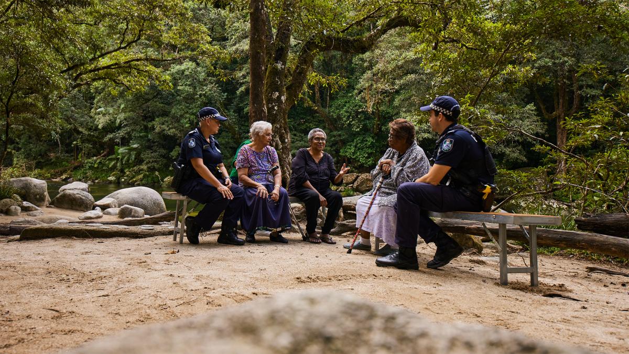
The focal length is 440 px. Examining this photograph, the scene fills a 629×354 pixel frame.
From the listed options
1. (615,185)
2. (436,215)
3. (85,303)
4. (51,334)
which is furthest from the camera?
(615,185)

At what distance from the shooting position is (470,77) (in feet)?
25.6

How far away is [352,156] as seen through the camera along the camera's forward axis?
83.5 ft

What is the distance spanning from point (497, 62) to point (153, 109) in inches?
974

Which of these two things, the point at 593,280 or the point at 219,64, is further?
the point at 219,64

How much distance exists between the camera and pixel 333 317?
0.60 metres

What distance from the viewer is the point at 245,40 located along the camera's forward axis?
72.4 ft

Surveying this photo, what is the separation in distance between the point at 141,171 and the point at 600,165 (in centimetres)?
2750

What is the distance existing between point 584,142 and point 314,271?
14.9 ft

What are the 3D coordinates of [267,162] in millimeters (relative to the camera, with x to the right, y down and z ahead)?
(-651, -194, 6086)

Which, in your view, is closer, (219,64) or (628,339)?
(628,339)

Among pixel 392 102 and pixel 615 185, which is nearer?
pixel 615 185

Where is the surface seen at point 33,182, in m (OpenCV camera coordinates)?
(-8.62, 0.16, 13.62)

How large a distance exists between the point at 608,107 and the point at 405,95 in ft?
45.8

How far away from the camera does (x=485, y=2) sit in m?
8.88

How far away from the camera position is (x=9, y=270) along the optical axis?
359 cm

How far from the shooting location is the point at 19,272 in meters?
3.54

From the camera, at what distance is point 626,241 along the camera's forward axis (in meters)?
4.15

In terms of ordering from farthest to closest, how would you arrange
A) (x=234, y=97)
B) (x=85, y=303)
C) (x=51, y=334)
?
(x=234, y=97) → (x=85, y=303) → (x=51, y=334)

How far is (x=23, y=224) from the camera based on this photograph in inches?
290

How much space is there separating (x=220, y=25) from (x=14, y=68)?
734 inches

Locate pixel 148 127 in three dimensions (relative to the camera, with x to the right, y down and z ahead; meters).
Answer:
(-11.17, -3.31, 29.78)

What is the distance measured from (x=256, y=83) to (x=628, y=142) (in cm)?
523
